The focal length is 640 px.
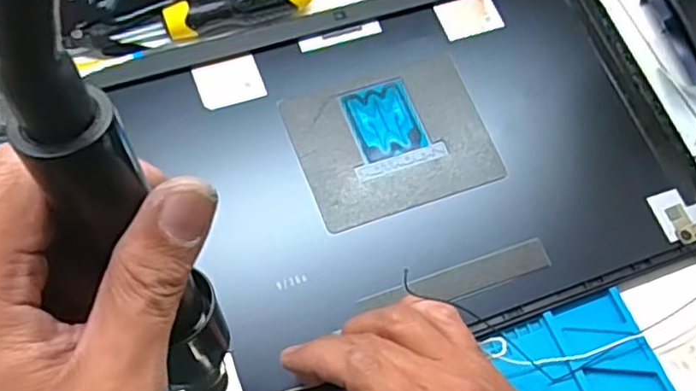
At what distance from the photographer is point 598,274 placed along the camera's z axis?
0.382 meters

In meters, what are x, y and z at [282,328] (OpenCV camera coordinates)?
(-0.037, 0.076, 0.360)

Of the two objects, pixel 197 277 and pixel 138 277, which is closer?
pixel 138 277

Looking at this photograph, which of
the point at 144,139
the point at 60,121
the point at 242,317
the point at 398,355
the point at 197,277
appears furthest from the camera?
the point at 144,139

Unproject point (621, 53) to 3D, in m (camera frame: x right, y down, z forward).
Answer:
(0.190, -0.098, 0.458)

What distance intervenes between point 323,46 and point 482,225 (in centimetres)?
16.2

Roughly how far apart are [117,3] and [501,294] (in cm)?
33.1

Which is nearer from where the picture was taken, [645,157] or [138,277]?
[138,277]

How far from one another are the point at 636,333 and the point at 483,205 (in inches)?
4.63

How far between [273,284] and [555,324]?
168 millimetres

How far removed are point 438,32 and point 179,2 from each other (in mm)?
178

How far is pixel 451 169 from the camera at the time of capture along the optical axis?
1.340 ft

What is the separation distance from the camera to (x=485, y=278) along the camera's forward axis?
1.233ft

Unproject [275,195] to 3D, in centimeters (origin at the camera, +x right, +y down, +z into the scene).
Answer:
(-4.4, 0.1, 39.6)

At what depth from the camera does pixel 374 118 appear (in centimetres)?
42.2

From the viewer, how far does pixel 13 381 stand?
170mm

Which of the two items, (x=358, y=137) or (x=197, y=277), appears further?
(x=358, y=137)

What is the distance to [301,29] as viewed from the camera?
0.444 meters

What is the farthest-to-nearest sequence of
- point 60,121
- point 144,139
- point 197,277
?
point 144,139, point 197,277, point 60,121

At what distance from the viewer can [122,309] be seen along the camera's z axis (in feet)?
0.618

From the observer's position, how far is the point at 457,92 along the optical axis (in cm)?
43.5

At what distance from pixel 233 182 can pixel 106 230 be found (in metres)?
0.205

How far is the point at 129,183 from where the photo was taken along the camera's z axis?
190mm
